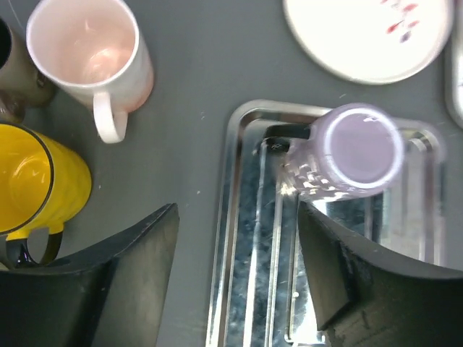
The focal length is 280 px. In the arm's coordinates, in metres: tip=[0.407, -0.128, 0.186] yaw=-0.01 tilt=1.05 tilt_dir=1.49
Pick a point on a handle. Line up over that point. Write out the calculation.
Handle: pixel (111, 123)
Going straight down, the gripper lands at: (220, 217)
Error right in the image: about -0.095 m
Error up in the image: about 0.074 m
Image right, in the arm's axes = (cos(yaw), sin(yaw)) = (cos(-0.01), sin(-0.01)) = (1.000, -0.010)
Image up, in the arm's axes = (-sin(yaw), cos(yaw)) = (0.010, 1.000)
Move = error right * image right + error up * image up = -0.095 * (1.000, -0.010) + 0.074 * (0.010, 1.000) = (-0.094, 0.075) m
New position = tip + move = (0.407, -0.128) + (-0.094, 0.075) = (0.313, -0.053) m
Distance to move = sqrt((-0.094)^2 + 0.075^2) = 0.120 m
Lined up before the move (within 0.02 m)? 0.120 >= 0.02, so no
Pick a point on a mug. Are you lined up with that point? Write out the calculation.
Mug: pixel (85, 43)
Going straight down, the gripper lands at: (220, 217)
Error right in the image: about -0.134 m
Error up in the image: about 0.163 m
Image right, in the arm's axes = (cos(yaw), sin(yaw)) = (cos(-0.01), sin(-0.01)) = (1.000, -0.010)
Image up, in the arm's axes = (-sin(yaw), cos(yaw)) = (0.010, 1.000)
Move = error right * image right + error up * image up = -0.134 * (1.000, -0.010) + 0.163 * (0.010, 1.000) = (-0.132, 0.164) m
New position = tip + move = (0.407, -0.128) + (-0.132, 0.164) = (0.275, 0.036) m
Distance to move = sqrt((-0.132)^2 + 0.164^2) = 0.211 m
Lined up (within 0.02 m)? 0.211 >= 0.02, so no
